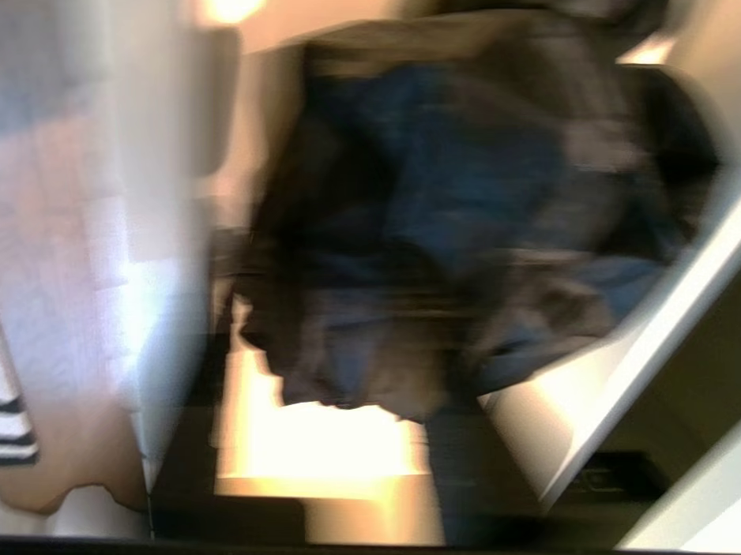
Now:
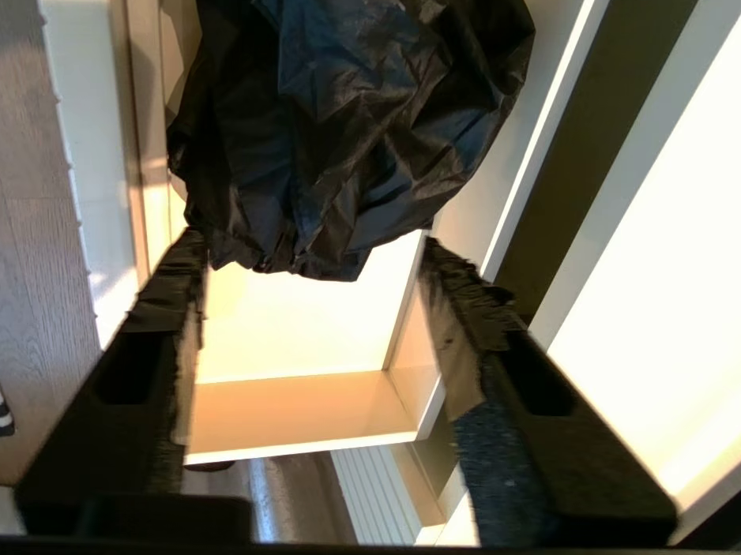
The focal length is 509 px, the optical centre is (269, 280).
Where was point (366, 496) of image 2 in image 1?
out of view
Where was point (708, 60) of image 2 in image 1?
out of view
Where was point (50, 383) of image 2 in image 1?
[78, 416]
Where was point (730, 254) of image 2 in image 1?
out of view
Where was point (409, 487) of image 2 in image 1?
out of view
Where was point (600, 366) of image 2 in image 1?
out of view
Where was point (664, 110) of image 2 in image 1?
out of view
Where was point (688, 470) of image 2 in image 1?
out of view
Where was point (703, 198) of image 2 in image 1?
out of view
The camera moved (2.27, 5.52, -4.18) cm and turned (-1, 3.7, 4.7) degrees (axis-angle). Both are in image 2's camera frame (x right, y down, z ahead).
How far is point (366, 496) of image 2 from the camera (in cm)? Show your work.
Match in image 1: out of view, so can't triangulate
Depth by eye ≈ 46.5 cm
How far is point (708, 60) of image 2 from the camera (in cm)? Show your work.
Match in image 1: out of view, so can't triangulate
Depth by eye ≈ 17.4 cm
